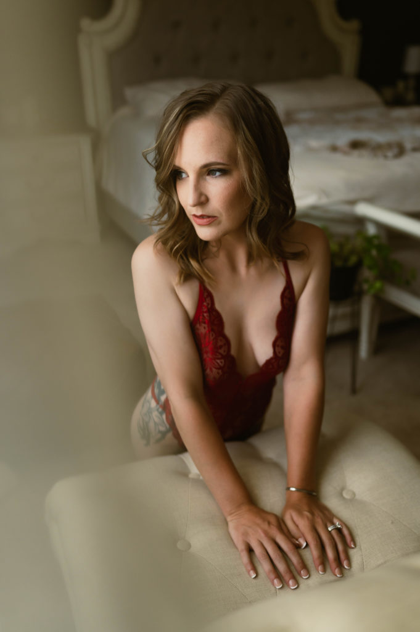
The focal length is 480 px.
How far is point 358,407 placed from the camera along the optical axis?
4.44ft

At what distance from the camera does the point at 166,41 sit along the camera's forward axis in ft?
7.23

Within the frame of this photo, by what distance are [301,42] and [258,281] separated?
8.19ft

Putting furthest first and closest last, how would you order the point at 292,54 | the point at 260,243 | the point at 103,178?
the point at 292,54
the point at 260,243
the point at 103,178

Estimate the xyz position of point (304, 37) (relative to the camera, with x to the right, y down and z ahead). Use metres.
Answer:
(0.52, -1.53, 2.63)

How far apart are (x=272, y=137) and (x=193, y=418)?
1.12 feet

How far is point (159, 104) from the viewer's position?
202 centimetres

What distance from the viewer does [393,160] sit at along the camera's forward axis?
157 cm

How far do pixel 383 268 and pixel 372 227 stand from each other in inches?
4.8

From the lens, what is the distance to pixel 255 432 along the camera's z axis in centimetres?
82

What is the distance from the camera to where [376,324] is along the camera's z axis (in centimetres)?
155

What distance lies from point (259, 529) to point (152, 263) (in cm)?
33

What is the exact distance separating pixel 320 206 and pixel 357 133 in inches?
26.8

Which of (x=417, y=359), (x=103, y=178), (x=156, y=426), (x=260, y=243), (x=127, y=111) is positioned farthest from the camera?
(x=127, y=111)

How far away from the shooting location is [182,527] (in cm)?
51

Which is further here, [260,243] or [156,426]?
[156,426]

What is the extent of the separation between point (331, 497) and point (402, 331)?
1255 mm

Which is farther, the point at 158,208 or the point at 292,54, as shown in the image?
the point at 292,54

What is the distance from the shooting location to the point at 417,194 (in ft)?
4.92

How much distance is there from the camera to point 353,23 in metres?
2.70

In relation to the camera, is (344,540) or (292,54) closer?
(344,540)

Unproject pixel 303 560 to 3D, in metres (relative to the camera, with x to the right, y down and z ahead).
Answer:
(0.10, 0.25, 0.49)

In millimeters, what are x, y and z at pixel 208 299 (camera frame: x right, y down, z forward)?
(-2, -21, 615)
